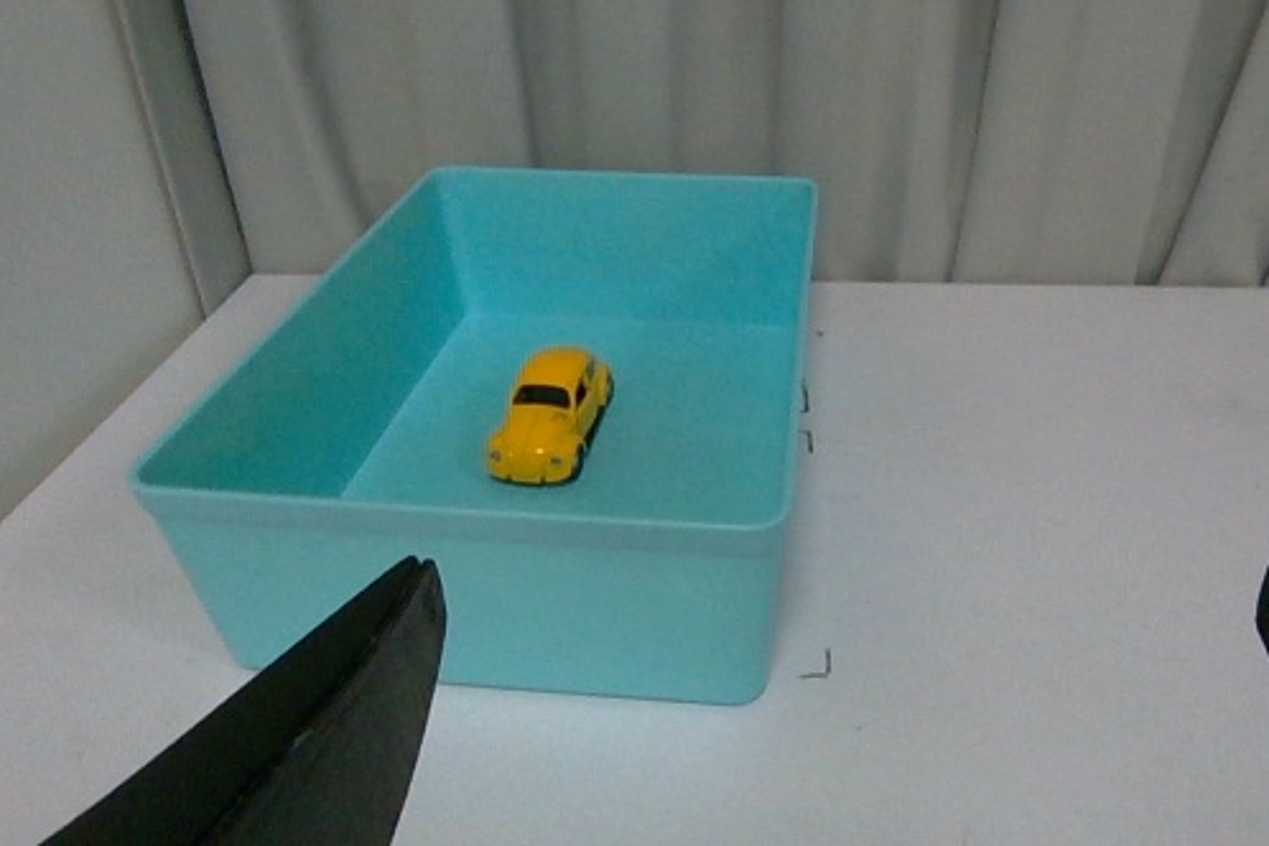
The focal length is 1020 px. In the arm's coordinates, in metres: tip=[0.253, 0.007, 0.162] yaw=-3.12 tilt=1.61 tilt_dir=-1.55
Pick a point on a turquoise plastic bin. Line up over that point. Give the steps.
Turquoise plastic bin: pixel (329, 462)
Spot straight below the gripper: below the picture
Gap right in the picture ≈ -0.201 m
Gap up in the picture ≈ 0.324 m
Picture right, in the arm's axes = (cos(yaw), sin(yaw)) = (cos(-3.12), sin(-3.12)) = (-1.000, -0.022)
Picture up, in the arm's axes = (-sin(yaw), cos(yaw)) = (0.022, -1.000)
Move = gap right × picture right + gap up × picture up = -0.201 × (-1.000, -0.022) + 0.324 × (0.022, -1.000) = (0.208, -0.320) m
Target = tip + move = (0.253, 0.007) + (0.208, -0.320) = (0.461, -0.313) m
Length of the move = √(0.208² + (-0.320)²) = 0.382 m
Lined up before moving (within 0.02 m)? 0.382 ≥ 0.02, so no
